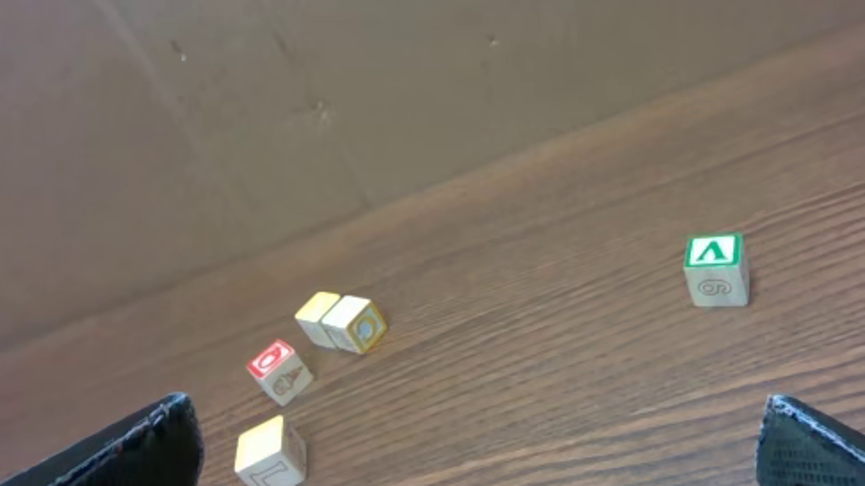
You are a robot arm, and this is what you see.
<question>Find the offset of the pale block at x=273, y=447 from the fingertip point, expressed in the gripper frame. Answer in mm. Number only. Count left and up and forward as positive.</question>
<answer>[+121, -195, +179]</answer>
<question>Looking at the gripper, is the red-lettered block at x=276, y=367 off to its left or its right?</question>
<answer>left</answer>
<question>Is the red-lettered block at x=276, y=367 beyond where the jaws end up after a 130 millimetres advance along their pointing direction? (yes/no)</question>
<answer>yes</answer>
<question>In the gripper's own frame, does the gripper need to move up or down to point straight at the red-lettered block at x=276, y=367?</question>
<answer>down</answer>
